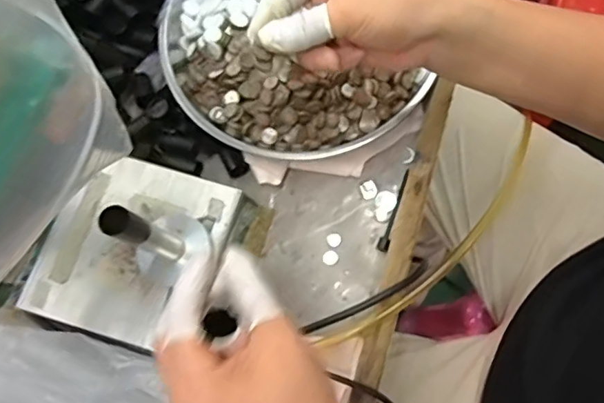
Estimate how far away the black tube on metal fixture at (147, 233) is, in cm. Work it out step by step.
Edge pixels: (98, 216), (185, 249)
Actual span ≈ 5.7 cm
Apparent span = √((185 - 98)² + (249 - 216)²) = 93 px
Focal length ≈ 530 px
Distance = focal length × actual span / apparent span = 530 × 5.7 / 93 = 32.5 cm
